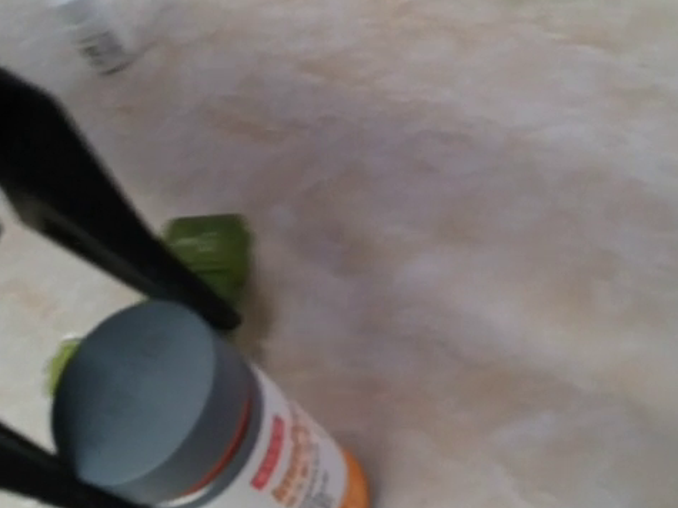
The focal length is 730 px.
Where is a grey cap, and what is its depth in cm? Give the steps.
Pixel: (153, 393)
Opposite edges: (97, 485), (203, 321)
Size in pixels = sqrt((203 - 97)^2 + (485 - 321)^2) = 195 px
Actual size ≈ 4.7 cm
Depth = focal length * actual size / size in pixels = 730 * 4.7 / 195 = 17.6 cm
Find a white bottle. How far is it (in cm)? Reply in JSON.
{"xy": [104, 43], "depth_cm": 44.0}
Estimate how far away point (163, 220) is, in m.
0.362
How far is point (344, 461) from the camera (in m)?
0.228
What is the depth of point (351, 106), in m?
0.372
